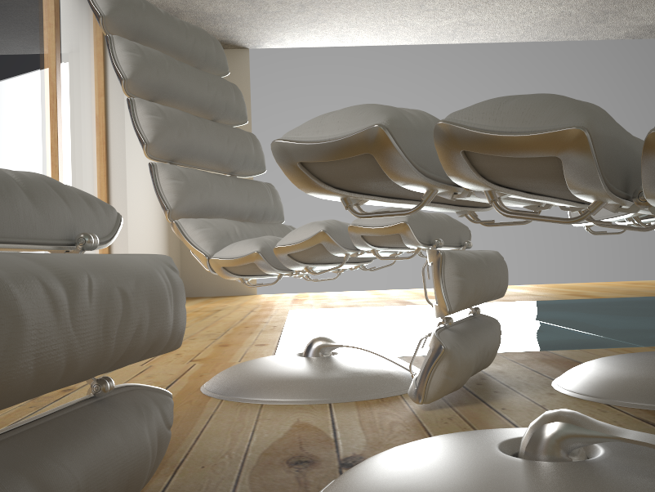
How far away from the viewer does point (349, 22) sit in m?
6.52

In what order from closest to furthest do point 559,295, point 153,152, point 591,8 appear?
point 153,152
point 559,295
point 591,8

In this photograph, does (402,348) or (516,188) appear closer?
(516,188)

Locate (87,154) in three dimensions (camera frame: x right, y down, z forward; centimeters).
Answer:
(-154, -59, 465)

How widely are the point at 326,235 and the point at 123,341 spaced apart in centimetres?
77

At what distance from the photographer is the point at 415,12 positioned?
6322 millimetres

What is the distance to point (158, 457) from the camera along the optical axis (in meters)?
0.84

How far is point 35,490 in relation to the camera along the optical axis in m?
0.59

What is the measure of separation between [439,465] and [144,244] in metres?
4.98

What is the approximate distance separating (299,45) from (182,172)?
19.1ft

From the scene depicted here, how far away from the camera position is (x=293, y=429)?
1.24 meters

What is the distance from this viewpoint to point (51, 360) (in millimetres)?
556

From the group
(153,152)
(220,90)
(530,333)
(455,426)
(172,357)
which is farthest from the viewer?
(530,333)

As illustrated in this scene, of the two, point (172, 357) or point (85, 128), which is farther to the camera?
point (85, 128)

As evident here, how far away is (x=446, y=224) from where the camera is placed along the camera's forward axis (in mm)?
1650

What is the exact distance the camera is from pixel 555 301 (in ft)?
14.4

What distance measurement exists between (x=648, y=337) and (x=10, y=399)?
89.2 inches

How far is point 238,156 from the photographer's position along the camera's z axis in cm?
193

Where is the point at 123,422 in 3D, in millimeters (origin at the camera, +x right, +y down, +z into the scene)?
(-218, 188, 776)

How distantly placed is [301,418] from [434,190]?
75 cm

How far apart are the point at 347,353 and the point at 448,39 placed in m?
5.98

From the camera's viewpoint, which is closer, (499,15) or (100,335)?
(100,335)

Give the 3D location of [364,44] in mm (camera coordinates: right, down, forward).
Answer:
(370, -2005, 7197)
